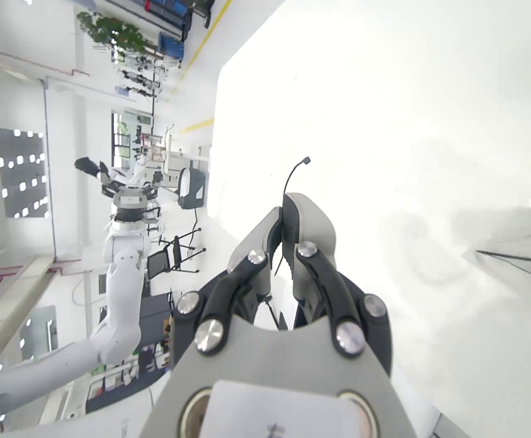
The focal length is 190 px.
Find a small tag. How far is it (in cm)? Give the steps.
Position in the image: (240, 410)
Opposite edges: (207, 409), (356, 409)
Apparent span = 356 - 207 = 149 px
Real span ~ 3.5 cm
Distance from the camera = focal length * real span / apparent span = 190 * 3.5 / 149 = 4.5 cm
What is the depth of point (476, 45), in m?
0.17
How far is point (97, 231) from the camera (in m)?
5.19
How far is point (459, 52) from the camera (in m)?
0.18
